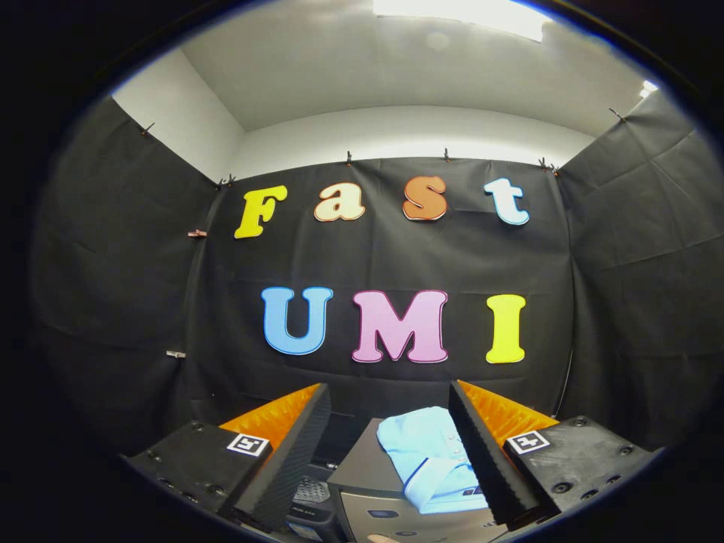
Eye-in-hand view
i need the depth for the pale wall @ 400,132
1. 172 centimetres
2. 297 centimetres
1.
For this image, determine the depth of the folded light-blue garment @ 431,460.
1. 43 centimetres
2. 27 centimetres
2.
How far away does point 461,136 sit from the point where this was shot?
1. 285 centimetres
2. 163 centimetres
2.
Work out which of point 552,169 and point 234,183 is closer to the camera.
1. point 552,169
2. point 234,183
1.
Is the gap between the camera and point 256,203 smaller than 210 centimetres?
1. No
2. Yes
2.
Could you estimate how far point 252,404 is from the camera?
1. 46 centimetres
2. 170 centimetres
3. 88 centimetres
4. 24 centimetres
3.
